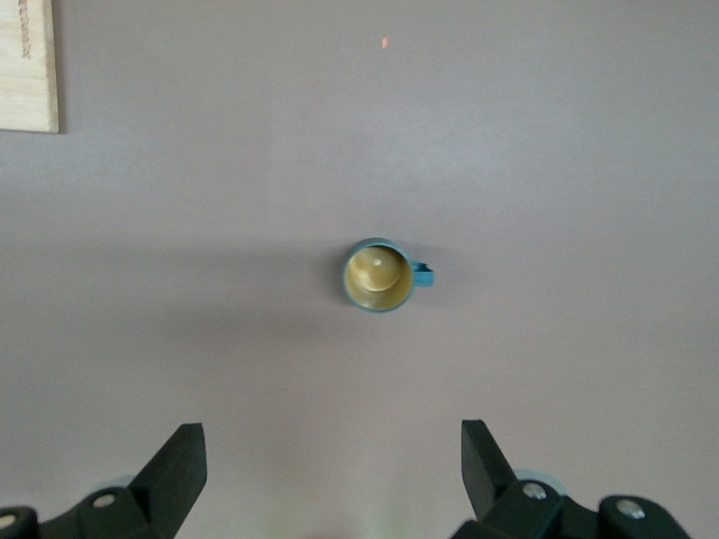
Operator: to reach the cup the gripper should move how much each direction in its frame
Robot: Right: 0.038 metres; up: 0.003 metres; forward: 0.413 metres.
